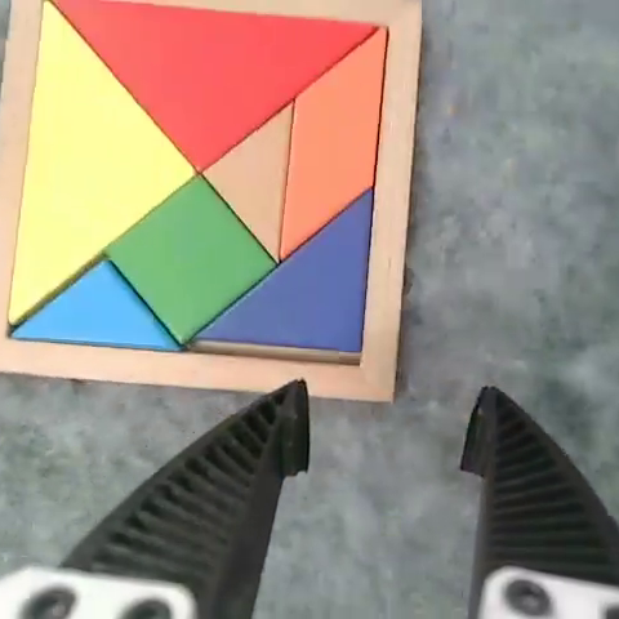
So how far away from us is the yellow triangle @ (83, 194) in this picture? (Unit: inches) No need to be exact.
Somewhere near 7 in.
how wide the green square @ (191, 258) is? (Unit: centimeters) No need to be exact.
Best guess: 3 cm.
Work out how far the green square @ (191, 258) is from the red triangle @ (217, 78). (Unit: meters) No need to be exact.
~0.05 m
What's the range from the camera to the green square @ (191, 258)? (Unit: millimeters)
168 mm, roughly.
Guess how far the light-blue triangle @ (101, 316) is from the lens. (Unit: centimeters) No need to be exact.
I'd say 17 cm.
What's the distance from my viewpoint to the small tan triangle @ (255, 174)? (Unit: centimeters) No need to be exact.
That's 17 cm.
